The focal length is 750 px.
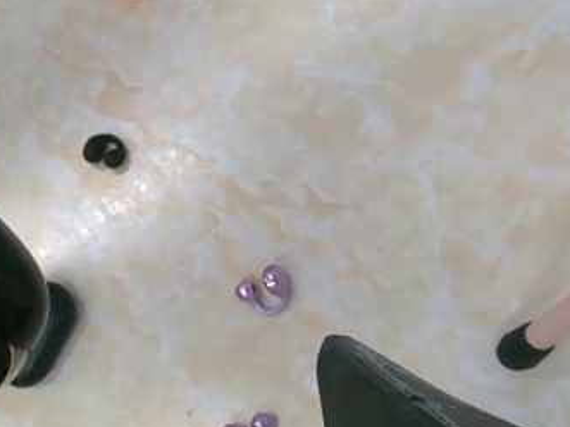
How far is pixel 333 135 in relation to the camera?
17.73 inches

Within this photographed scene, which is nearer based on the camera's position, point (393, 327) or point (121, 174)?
point (393, 327)

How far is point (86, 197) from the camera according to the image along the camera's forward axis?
0.461m

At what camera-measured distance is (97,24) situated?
1.618ft

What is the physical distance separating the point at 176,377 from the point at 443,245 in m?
0.164

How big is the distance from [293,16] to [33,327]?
1.218ft

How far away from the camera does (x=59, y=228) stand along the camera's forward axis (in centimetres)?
45.8

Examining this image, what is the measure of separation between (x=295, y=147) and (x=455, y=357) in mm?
147

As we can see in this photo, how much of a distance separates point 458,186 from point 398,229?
3.9 centimetres

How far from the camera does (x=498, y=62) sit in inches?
17.69

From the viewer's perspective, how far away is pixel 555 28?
1.477 feet

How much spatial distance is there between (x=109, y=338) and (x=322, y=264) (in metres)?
0.133

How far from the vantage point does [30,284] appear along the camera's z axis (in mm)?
135

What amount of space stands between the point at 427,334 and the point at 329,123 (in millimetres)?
133

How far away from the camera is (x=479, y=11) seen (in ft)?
1.505

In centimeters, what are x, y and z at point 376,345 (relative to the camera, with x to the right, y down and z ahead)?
(4.7, 7.1, 41.6)

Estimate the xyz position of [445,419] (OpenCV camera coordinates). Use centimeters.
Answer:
(2.1, 2.8, 10.5)

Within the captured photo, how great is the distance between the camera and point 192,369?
1.393ft

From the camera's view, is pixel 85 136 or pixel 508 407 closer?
pixel 508 407

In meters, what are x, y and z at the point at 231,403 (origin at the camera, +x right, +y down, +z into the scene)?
(-0.031, 0.107, 0.417)
